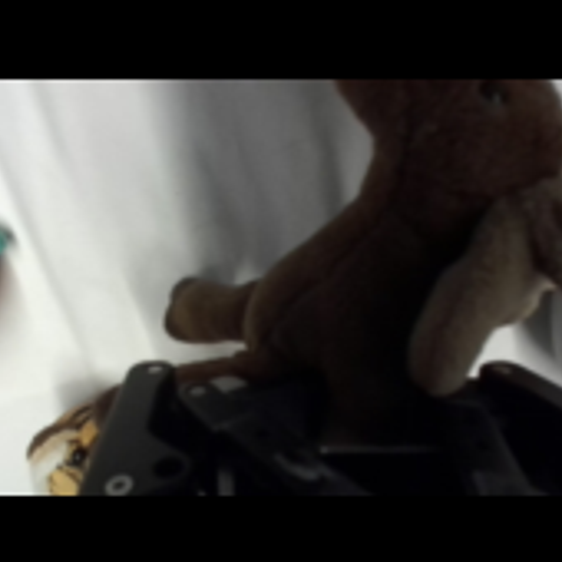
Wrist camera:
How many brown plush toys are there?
There is one brown plush toy.
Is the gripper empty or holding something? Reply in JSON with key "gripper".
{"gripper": "holding something"}
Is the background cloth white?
Yes, the background cloth is white.
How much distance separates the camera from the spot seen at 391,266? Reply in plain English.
I'd estimate 0.110 metres.
